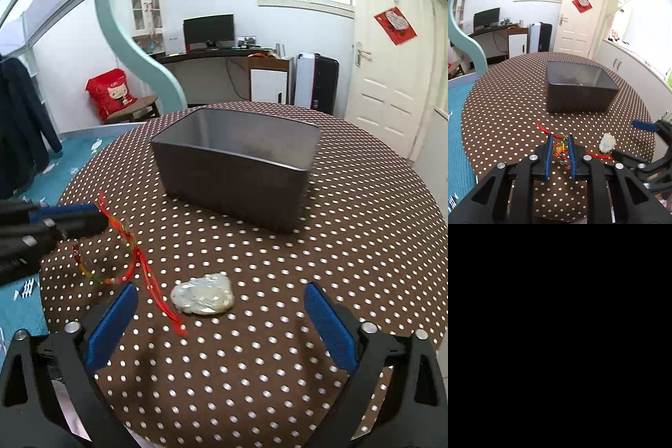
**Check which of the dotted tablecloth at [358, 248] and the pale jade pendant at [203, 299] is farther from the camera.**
The dotted tablecloth

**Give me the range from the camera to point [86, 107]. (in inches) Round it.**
51 inches

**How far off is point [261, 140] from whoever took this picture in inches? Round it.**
9 inches

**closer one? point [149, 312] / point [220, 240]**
Point [149, 312]

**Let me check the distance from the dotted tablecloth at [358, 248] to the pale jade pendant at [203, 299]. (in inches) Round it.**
6 inches

